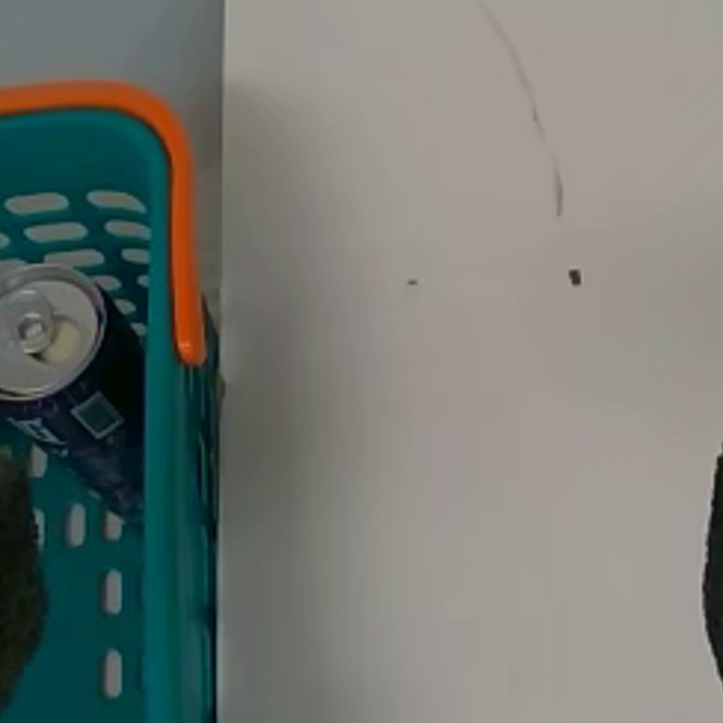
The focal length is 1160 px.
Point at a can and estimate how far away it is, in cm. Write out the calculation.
Location: (45, 351)
Opposite edges: (28, 437), (130, 330)
Size in pixels = sqrt((130 - 28)^2 + (437 - 330)^2) = 148 px
Physical size: about 5.5 cm
Distance = focal length * physical size / size in pixels = 1160 * 5.5 / 148 = 43.1 cm
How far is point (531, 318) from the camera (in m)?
0.40
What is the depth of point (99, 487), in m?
0.47
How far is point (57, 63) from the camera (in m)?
0.60
